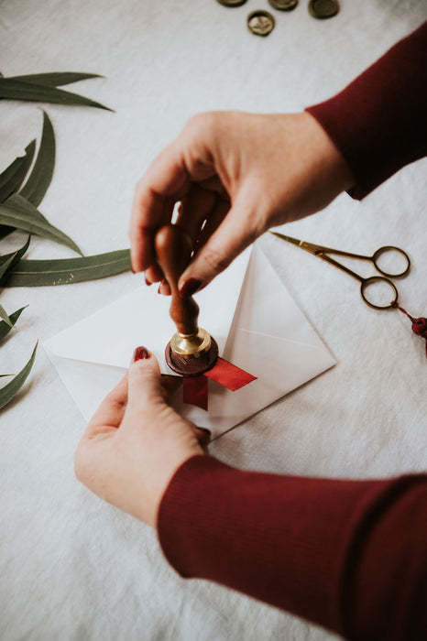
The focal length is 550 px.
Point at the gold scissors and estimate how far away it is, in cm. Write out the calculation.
Position in the image: (353, 274)
Endpoints: (270, 232), (400, 277)
Apparent size = sqrt((400 - 270)^2 + (277 - 232)^2) = 138 px
Physical size ≈ 9.1 cm
Distance from the camera = focal length * physical size / apparent size = 550 * 9.1 / 138 = 36.3 cm
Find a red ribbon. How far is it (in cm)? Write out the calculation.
Position in the image: (214, 374)
Endpoints: (183, 395), (244, 370)
Apparent size = sqrt((244 - 183)^2 + (395 - 370)^2) = 66 px
Physical size ≈ 3.9 cm
Distance from the camera = focal length * physical size / apparent size = 550 * 3.9 / 66 = 32.5 cm
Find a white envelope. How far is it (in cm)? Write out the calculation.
Position in the image: (225, 316)
Endpoints: (49, 354), (316, 335)
Apparent size = sqrt((316 - 49)^2 + (354 - 335)^2) = 268 px
Physical size ≈ 16.8 cm
Distance from the camera = focal length * physical size / apparent size = 550 * 16.8 / 268 = 34.5 cm
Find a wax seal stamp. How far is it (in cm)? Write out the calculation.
Position in the image: (183, 309)
Endpoints: (169, 224), (196, 374)
Apparent size = sqrt((196 - 169)^2 + (374 - 224)^2) = 152 px
Physical size ≈ 8.3 cm
Distance from the camera = focal length * physical size / apparent size = 550 * 8.3 / 152 = 30.0 cm
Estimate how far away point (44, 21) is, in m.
0.467
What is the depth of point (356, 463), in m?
0.317
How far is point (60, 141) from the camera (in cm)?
42.6
